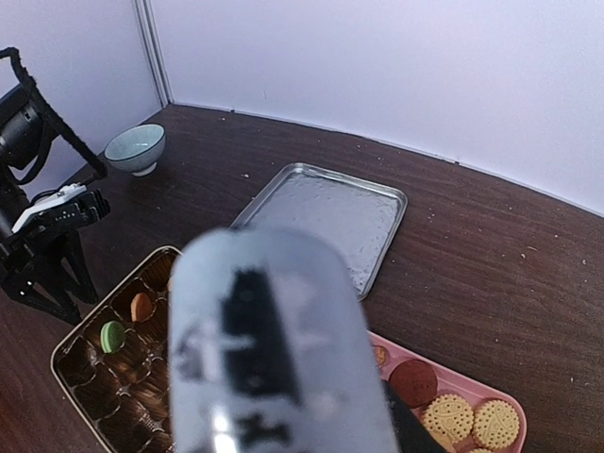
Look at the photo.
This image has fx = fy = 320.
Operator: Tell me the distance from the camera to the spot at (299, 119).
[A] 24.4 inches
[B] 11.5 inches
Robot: A
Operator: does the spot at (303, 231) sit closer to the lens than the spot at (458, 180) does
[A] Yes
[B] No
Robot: A
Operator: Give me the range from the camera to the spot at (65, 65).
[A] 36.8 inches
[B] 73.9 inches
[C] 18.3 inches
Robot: C
